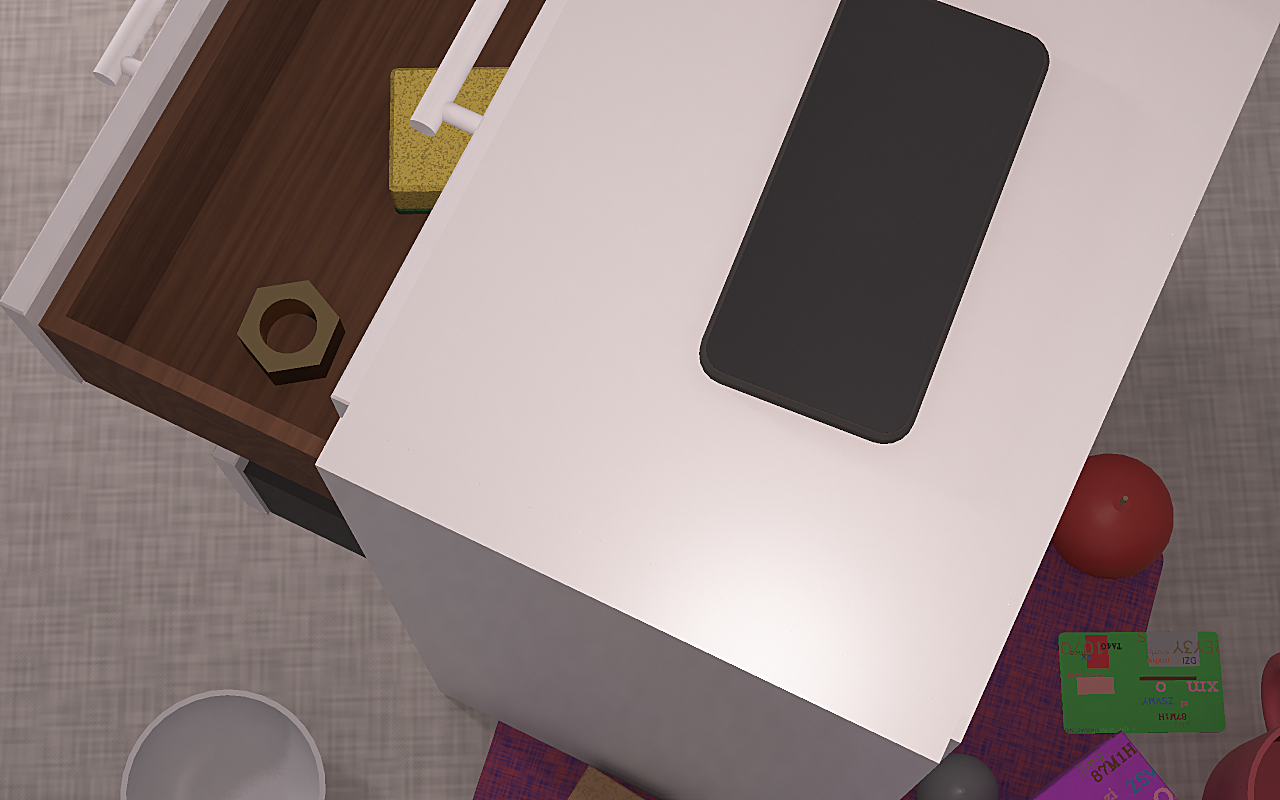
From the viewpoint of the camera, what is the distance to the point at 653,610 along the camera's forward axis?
712 millimetres

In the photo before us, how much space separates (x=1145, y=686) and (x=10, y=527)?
0.62 metres

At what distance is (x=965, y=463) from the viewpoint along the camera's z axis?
726 mm

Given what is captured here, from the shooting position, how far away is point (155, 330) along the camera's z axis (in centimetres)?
98.1

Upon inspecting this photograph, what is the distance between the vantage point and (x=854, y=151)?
0.75 m

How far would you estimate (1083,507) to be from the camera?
116.5cm

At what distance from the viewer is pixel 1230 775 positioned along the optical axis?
44.57 inches

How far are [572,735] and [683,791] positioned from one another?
61mm

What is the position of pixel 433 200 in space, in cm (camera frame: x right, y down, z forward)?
(-9.0, -8.7, 98.0)

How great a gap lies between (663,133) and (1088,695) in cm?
55.2

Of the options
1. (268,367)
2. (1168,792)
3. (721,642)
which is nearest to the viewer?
(721,642)

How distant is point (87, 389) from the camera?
4.074ft

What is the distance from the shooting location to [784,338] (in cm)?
72.9

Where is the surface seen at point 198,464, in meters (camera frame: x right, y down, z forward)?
(-0.242, 0.035, 1.230)

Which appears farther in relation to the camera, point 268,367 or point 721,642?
point 268,367

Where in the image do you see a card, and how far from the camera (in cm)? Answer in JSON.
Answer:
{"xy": [1141, 682], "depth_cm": 119.6}

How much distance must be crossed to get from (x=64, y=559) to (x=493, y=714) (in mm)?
251

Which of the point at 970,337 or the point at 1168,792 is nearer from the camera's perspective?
the point at 970,337
